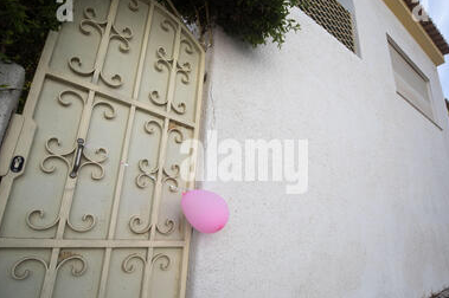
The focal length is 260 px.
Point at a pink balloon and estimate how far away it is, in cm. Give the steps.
Position in the image: (205, 211)
Endpoints: (183, 194), (224, 225)
Size in pixels = √((224 − 183)² + (225 − 194)²) = 51 px
True size ≈ 20.5 cm
Distance = focal length × true size ÷ size in pixels = 260 × 20.5 ÷ 51 = 104.5 cm
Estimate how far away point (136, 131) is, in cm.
110.3
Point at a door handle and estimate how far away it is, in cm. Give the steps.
Position in the image: (77, 157)
Endpoints: (72, 177), (82, 138)
Size in pixels = √((82 − 72)² + (177 − 138)²) = 40 px
True size ≈ 15.3 cm
Distance = focal length × true size ÷ size in pixels = 260 × 15.3 ÷ 40 = 99.5 cm
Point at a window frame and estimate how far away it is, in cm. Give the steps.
Position in the image: (409, 89)
Endpoints: (386, 36), (441, 129)
Size in pixels = √((441 − 386)² + (129 − 36)²) = 108 px
True size ≈ 126.4 cm
Distance = focal length × true size ÷ size in pixels = 260 × 126.4 ÷ 108 = 304.3 cm
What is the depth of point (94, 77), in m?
1.041
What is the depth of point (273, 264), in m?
1.248
